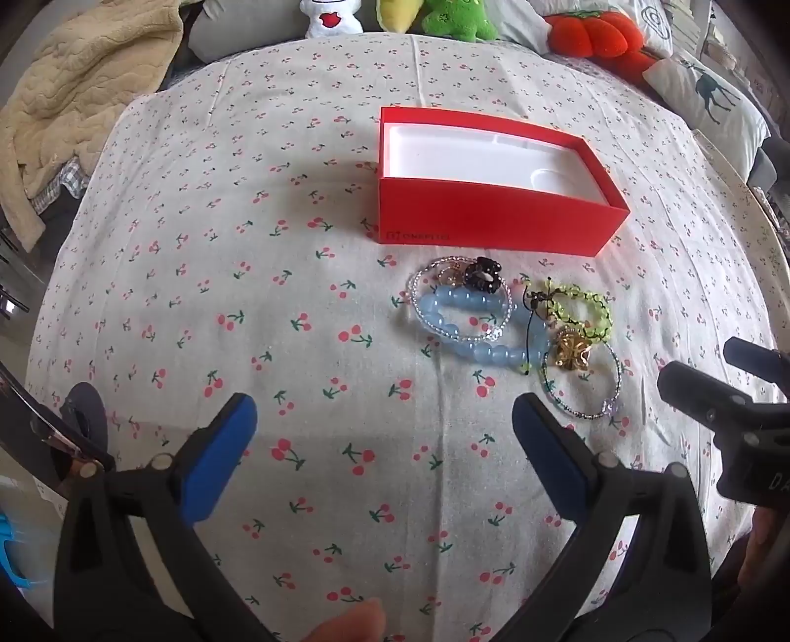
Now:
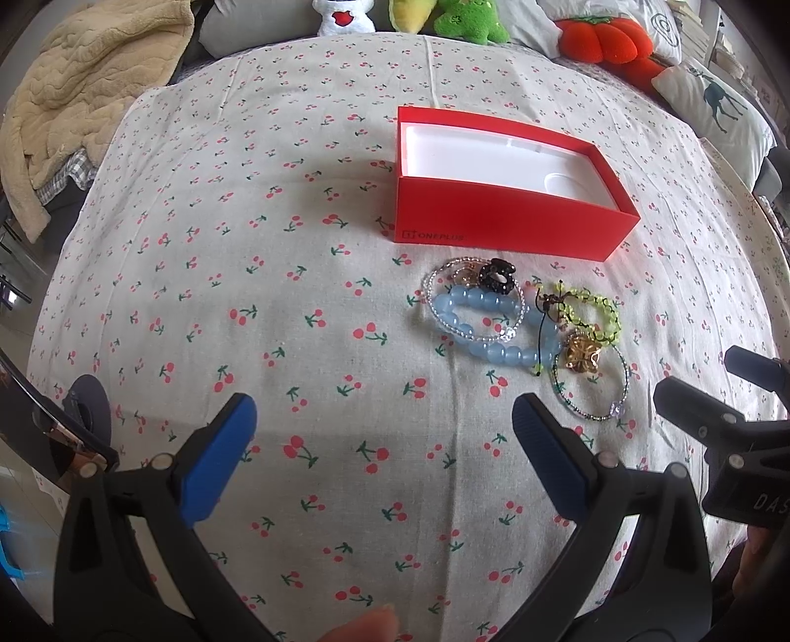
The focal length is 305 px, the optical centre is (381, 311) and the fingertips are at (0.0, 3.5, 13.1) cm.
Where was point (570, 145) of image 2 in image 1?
[558, 140]
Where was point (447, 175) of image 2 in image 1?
[431, 174]
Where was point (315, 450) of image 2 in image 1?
[302, 453]
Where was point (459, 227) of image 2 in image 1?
[444, 227]
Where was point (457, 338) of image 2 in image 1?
[442, 338]
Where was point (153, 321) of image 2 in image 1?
[145, 328]
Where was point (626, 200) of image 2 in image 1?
[616, 194]
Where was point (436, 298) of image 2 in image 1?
[421, 299]
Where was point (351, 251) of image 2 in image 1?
[336, 253]
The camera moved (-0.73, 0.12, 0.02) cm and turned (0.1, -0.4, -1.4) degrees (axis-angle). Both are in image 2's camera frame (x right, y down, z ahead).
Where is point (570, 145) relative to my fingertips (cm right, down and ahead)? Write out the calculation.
Match in image 1: (558, 140)
Lens distortion: too large to triangulate
Depth ≈ 19.5 cm
Right of the camera ≈ 16.1 cm
Down from the camera ≈ -14.1 cm
From the fingertips = (right, down, depth) - fingertips = (16.1, -14.1, 19.5) - (0.0, 3.5, 13.1) = (16.1, -17.6, 6.4) cm
Would closing now pinch that exact spot? no
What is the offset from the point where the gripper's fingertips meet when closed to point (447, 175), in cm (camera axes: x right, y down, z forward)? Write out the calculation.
Match in image 1: (431, 174)
Lens distortion: too large to triangulate
Depth ≈ 18.3 cm
Right of the camera ≈ 4.3 cm
Down from the camera ≈ -9.0 cm
From the fingertips = (right, down, depth) - fingertips = (4.3, -9.0, 18.3) - (0.0, 3.5, 13.1) = (4.3, -12.5, 5.2) cm
Would closing now pinch that exact spot? no
